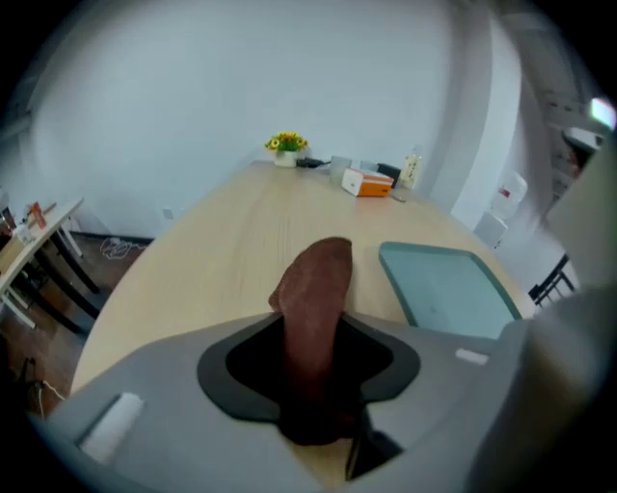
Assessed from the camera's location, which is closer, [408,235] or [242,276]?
[242,276]

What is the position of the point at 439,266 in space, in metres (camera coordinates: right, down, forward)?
(0.242, 0.042, 0.216)

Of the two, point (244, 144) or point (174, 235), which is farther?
point (244, 144)

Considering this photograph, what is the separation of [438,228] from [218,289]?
21.86 inches

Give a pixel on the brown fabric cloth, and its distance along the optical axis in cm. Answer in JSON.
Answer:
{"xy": [313, 309], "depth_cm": 8.3}

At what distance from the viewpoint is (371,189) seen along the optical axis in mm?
435

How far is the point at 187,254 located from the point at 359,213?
0.344m

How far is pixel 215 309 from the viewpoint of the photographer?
0.116 meters

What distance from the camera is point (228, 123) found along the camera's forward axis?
59.3cm

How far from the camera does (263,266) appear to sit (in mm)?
169

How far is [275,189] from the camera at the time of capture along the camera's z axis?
390mm

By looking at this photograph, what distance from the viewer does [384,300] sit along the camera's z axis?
15.1 cm

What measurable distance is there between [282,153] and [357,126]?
0.471m

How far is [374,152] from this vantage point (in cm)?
77.3

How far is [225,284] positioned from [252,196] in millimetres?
253

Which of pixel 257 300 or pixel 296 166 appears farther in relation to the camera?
pixel 296 166

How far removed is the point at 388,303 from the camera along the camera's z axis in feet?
0.485

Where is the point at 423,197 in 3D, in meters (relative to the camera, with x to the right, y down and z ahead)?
(0.665, -0.268, 0.694)
